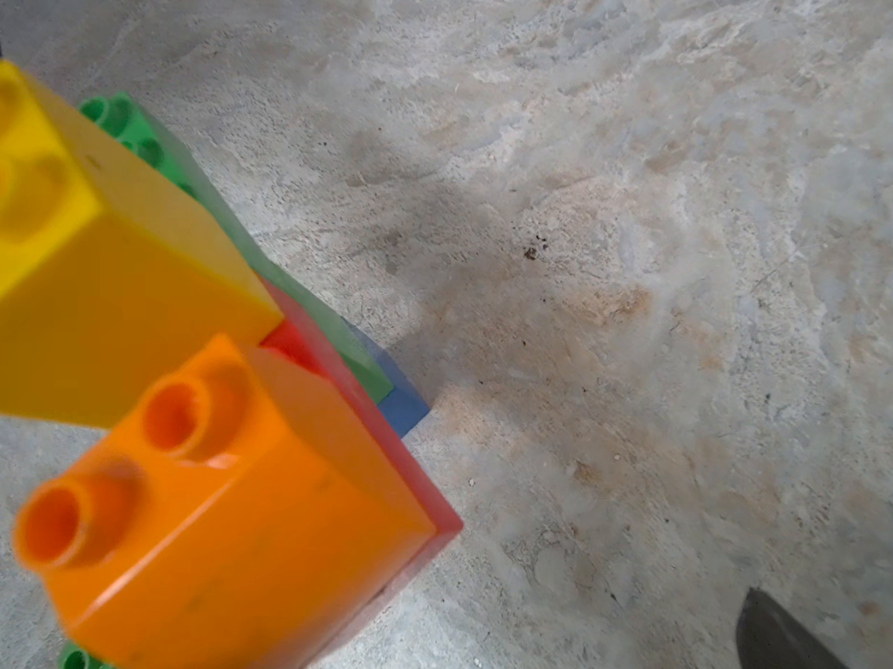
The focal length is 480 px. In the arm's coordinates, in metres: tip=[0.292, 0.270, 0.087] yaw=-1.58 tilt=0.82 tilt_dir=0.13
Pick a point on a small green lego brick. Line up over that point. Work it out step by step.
Small green lego brick: at (155, 142)
Spot straight below the gripper: (546, 577)
Offset right in the image: about -0.072 m
Offset up in the image: about 0.084 m
Image right, in the arm's axes = (cos(yaw), sin(yaw)) = (cos(-1.58), sin(-1.58)) = (-0.009, -1.000)
Image up, in the arm's axes = (-sin(yaw), cos(yaw)) = (1.000, -0.009)
Move = offset right * image right + offset up * image up = -0.072 * (-0.009, -1.000) + 0.084 * (1.000, -0.009) = (0.085, 0.071) m
New position = tip + move = (0.292, 0.270) + (0.085, 0.071) = (0.377, 0.341) m
Length of the move = sqrt(0.085^2 + 0.071^2) = 0.111 m
Lined up already (within 0.02 m)? 0.111 >= 0.02, so no
